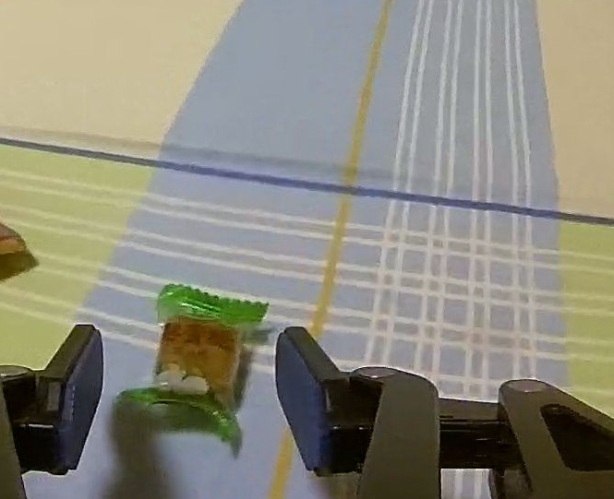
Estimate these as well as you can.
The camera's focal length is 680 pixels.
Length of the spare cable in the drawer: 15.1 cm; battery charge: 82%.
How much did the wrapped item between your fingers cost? I can't tell from the photo.
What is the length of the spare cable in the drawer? 15.1 cm
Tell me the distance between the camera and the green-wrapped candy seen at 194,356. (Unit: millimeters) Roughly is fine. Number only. 180
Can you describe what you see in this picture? A small snack or candy in a clear wrapper with green ends lies on a patterned cloth between two dark gripper fingers, with part of another object at the left edge.
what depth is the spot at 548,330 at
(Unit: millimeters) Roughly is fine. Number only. 200
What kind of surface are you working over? A cloth with plaid-like stripes
